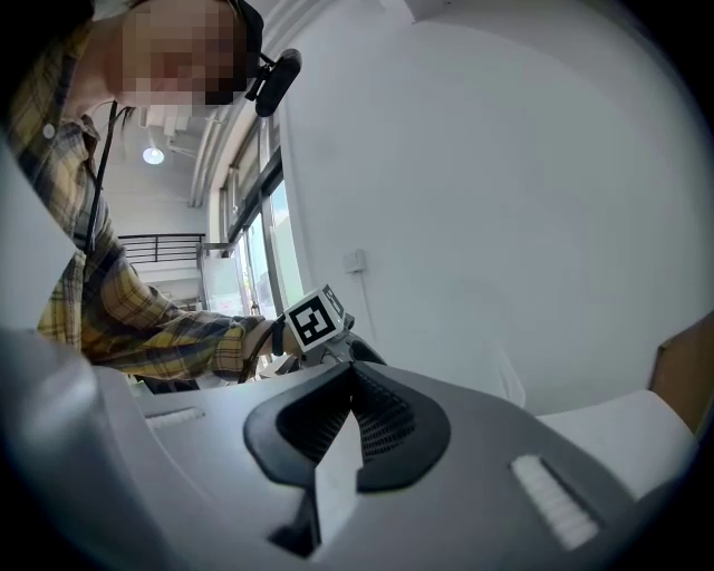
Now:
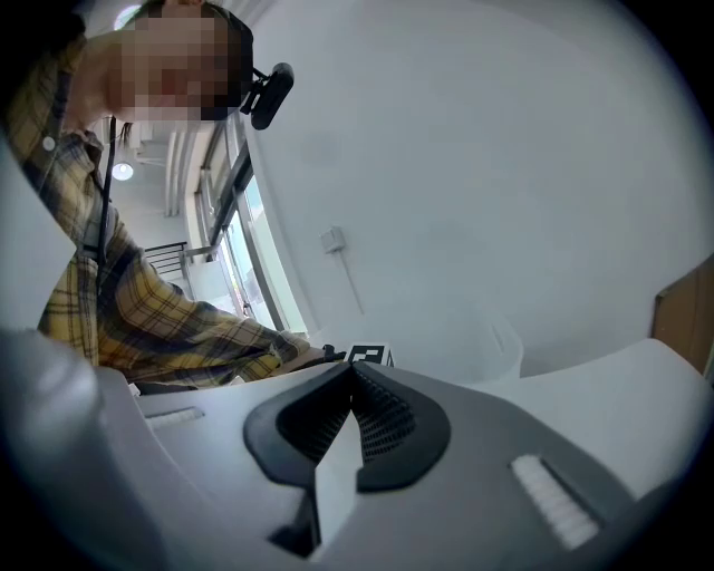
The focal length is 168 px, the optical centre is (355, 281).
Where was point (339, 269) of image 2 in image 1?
[358, 290]
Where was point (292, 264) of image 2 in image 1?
[311, 278]
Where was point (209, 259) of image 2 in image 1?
[224, 255]
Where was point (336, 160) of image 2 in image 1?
[368, 185]
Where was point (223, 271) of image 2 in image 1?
[237, 269]
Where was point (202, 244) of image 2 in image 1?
[220, 240]
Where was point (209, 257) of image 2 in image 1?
[225, 253]
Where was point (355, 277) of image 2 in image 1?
[372, 300]
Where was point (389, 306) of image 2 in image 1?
[402, 333]
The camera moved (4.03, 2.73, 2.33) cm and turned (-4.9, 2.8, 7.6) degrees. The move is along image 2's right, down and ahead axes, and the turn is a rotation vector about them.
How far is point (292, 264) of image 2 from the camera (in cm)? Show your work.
Match in image 1: (311, 278)
Lens distortion: small
Without the rotation = (311, 278) rotated by (4.9, -2.8, -7.6) degrees = (301, 270)
Parallax in x = 301 - 292 = 9 px, too small to triangulate
Depth ≈ 82.6 cm
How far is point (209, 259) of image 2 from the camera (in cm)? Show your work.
Match in image 1: (224, 255)
Lens distortion: too large to triangulate
Depth ≈ 271.1 cm
